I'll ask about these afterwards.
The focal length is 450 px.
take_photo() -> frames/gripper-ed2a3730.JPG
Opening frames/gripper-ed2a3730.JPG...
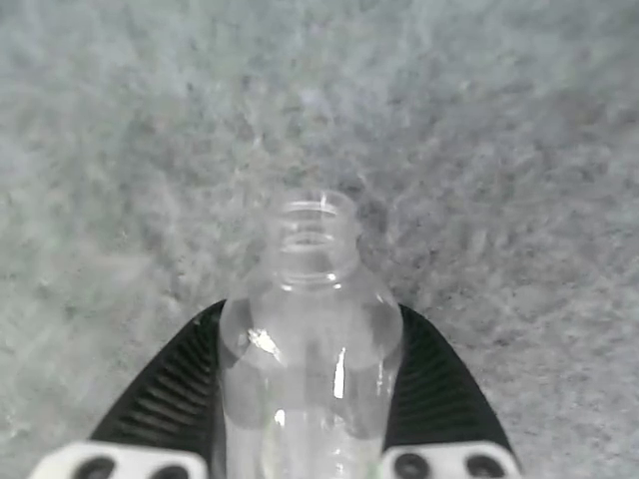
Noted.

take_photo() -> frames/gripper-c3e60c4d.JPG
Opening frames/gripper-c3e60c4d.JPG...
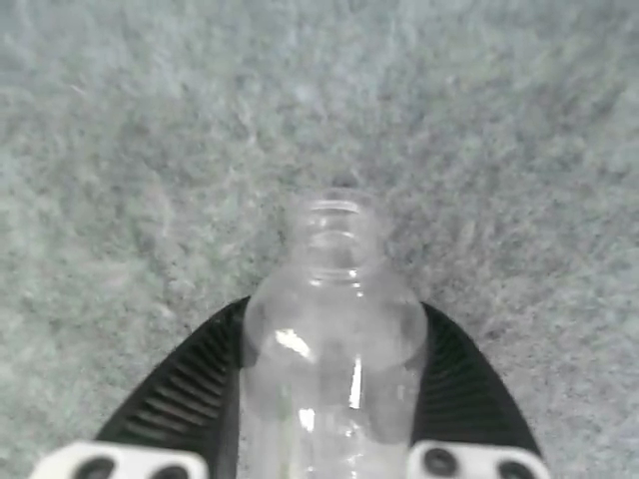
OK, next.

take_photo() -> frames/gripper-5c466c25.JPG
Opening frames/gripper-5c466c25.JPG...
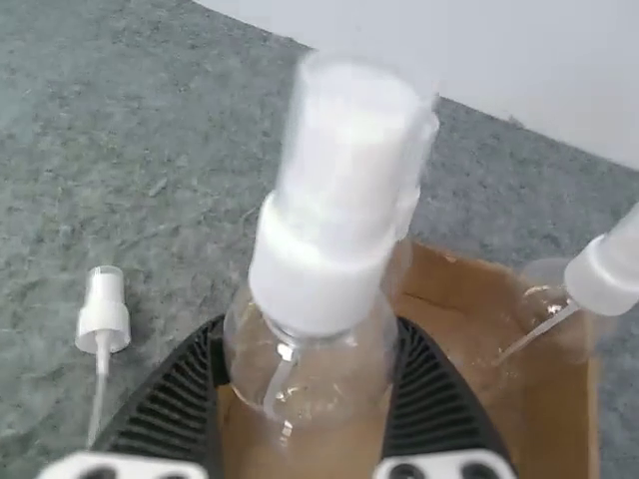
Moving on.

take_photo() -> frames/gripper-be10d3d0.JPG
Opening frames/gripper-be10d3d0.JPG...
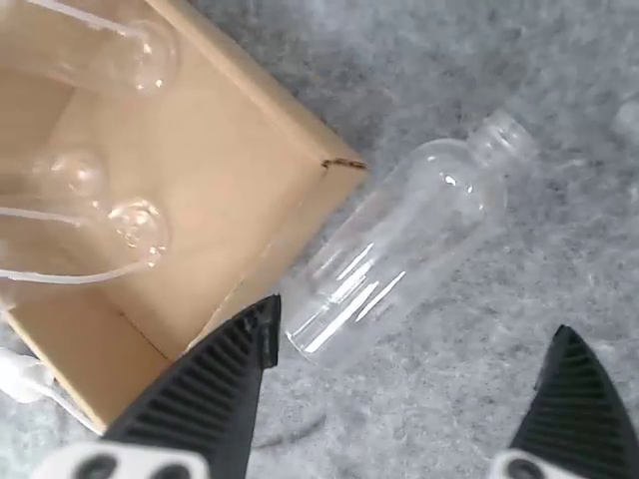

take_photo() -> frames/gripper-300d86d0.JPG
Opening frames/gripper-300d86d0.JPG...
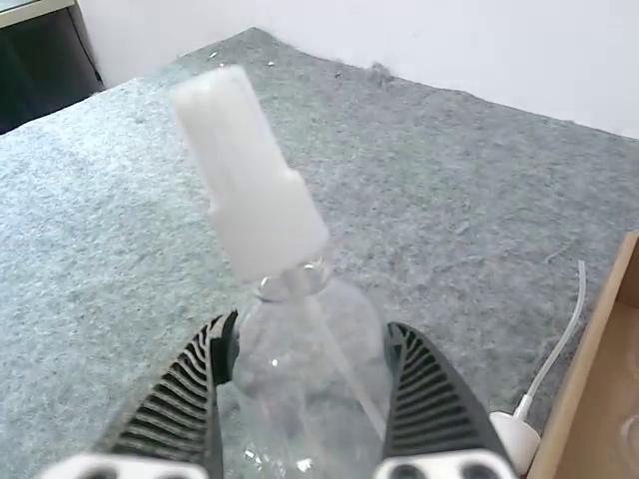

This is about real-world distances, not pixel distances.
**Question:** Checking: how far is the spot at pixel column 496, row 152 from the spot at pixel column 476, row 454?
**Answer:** 39.8 centimeters or so.

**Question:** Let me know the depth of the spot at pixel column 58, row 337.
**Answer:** About 32.3 centimeters from the camera.

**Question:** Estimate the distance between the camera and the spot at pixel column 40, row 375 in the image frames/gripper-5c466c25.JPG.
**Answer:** Close to 24.2 centimeters.

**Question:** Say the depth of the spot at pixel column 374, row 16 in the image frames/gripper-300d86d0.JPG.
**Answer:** Estimated at 55.5 centimeters.

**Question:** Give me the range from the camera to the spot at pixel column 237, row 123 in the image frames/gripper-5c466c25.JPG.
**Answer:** That's 37.0 centimeters.

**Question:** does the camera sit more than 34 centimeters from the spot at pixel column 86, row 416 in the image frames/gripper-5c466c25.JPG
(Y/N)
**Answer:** N.

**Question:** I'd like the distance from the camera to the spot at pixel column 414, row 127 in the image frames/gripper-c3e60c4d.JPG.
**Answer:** Approximately 10.6 centimeters.

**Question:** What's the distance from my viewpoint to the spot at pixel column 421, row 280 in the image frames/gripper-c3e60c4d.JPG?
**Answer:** 12.2 centimeters.

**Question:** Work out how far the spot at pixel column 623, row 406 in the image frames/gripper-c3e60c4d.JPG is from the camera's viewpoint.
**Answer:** Roughly 14.1 centimeters from the viewpoint.

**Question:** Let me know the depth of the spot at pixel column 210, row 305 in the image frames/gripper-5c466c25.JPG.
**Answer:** Maybe 28.4 centimeters.

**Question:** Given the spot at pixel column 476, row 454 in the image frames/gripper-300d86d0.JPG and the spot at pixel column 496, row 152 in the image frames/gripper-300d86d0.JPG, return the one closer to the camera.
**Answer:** The spot at pixel column 476, row 454 in the image frames/gripper-300d86d0.JPG is nearer.

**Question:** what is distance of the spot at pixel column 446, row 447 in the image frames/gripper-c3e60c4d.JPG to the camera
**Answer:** The camera is 7.9 centimeters from the spot at pixel column 446, row 447 in the image frames/gripper-c3e60c4d.JPG.

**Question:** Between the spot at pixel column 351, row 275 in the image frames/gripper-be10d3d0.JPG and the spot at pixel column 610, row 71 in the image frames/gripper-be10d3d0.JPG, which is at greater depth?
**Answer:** The farther one is the spot at pixel column 351, row 275 in the image frames/gripper-be10d3d0.JPG.

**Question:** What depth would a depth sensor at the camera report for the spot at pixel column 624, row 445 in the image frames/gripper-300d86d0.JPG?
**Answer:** The spot at pixel column 624, row 445 in the image frames/gripper-300d86d0.JPG sits about 23.3 centimeters away.

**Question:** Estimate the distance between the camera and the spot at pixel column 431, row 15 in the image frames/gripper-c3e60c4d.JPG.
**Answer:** Roughly 9.7 centimeters from the viewpoint.

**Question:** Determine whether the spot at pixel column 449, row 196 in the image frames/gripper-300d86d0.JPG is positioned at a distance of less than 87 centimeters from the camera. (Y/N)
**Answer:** Y.

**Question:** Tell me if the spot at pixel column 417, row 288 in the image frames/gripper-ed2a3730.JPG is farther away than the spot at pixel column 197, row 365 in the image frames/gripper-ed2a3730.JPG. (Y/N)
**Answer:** Y.

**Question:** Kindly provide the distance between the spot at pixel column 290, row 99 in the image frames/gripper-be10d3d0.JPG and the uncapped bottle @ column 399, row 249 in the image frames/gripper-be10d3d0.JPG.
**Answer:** That's roughly 7.9 centimeters.

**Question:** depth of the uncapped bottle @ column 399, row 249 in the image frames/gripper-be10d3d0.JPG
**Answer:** 19.8 centimeters from the camera.

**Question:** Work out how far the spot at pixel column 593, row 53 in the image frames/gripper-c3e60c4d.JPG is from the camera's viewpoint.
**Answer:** Its depth is about 10.0 centimeters.

